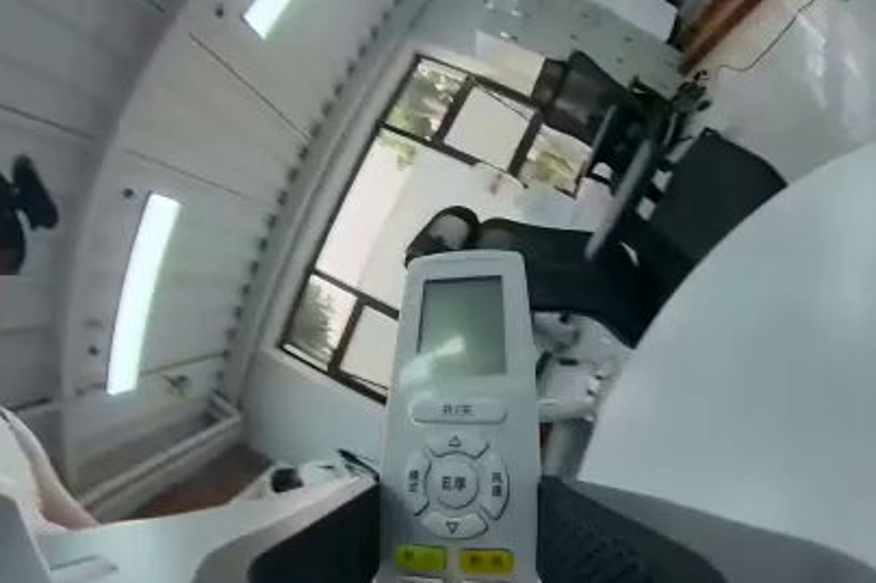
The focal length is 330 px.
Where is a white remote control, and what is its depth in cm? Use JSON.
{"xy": [458, 467], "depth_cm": 9.3}
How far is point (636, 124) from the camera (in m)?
1.705
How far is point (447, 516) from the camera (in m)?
0.087
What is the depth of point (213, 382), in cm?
299.1
